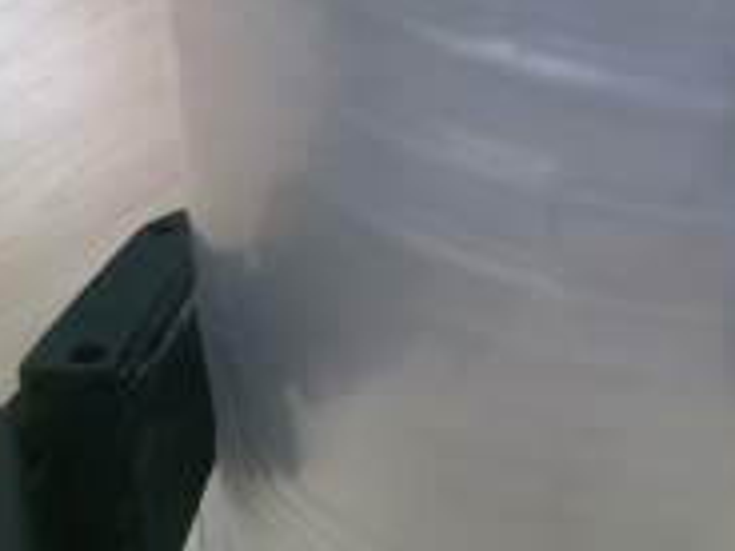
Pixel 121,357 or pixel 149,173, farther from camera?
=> pixel 149,173
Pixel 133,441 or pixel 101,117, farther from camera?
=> pixel 101,117
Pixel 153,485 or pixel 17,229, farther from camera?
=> pixel 17,229
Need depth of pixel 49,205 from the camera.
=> 258 mm
